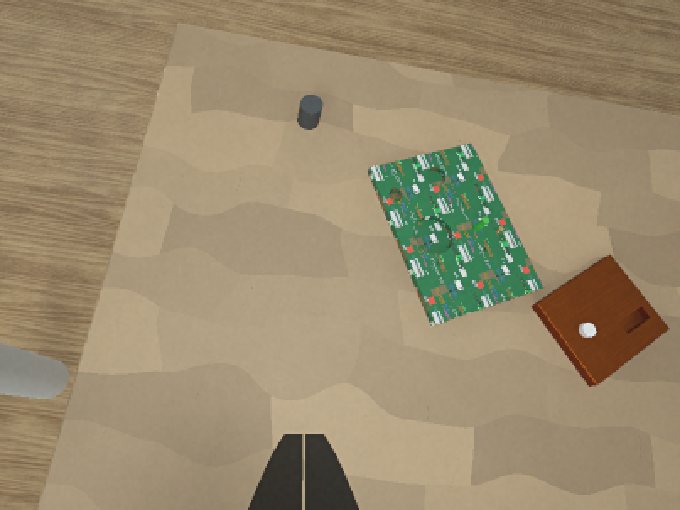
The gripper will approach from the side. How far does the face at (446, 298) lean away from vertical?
90 degrees.
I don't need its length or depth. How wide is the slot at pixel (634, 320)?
1.4 cm.
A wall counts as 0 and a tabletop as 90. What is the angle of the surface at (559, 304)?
89 degrees.
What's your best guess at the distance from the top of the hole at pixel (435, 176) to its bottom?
0.7 cm.
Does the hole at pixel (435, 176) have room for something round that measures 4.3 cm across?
Nope.
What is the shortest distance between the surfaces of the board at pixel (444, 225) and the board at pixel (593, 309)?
0.9 cm.
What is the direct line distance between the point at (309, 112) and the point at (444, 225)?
19.1 cm.
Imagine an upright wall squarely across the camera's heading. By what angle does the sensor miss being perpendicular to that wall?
22 degrees.
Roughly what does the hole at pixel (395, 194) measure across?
1.5 cm.
